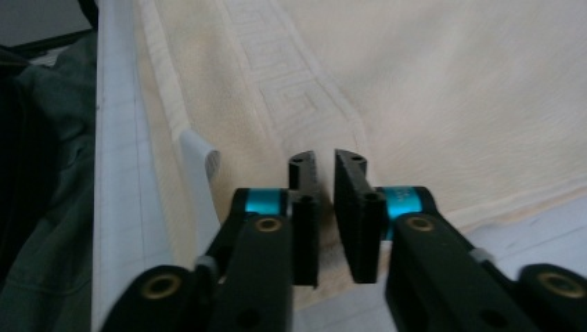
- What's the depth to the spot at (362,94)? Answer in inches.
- 7.7 inches
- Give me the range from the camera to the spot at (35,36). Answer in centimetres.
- 117.2 centimetres
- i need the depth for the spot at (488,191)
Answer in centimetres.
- 16.0 centimetres
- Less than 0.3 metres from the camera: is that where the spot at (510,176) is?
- yes
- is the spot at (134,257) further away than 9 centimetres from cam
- yes
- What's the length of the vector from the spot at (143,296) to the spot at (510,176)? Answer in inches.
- 7.2 inches
